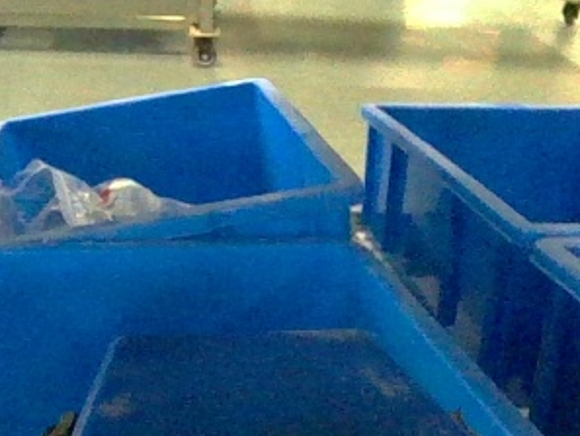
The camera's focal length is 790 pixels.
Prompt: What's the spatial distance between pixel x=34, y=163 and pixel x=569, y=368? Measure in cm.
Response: Close to 53.7 cm.

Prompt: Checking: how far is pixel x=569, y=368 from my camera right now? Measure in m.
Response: Looks like 0.555 m.

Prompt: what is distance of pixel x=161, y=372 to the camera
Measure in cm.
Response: 9.4 cm or so.

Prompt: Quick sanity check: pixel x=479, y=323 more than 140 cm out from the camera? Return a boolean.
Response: False

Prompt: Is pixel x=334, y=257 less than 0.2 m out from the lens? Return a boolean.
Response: False

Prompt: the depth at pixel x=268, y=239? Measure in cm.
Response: About 57.9 cm.

